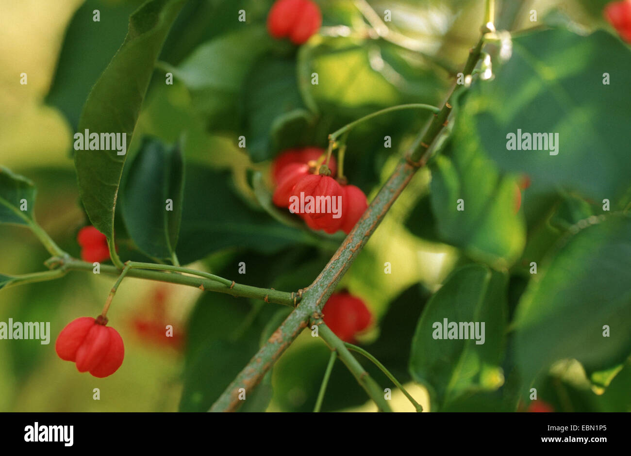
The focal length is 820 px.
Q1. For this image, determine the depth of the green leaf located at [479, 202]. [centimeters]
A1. I'd say 17 cm.

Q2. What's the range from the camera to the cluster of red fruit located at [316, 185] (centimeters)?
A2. About 16 cm from the camera.

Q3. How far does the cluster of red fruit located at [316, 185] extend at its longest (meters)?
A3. It's about 0.02 m long.

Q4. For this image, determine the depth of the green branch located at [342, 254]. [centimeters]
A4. It's roughly 15 cm from the lens.

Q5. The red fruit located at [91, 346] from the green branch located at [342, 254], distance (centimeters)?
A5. Best guess: 5 cm.

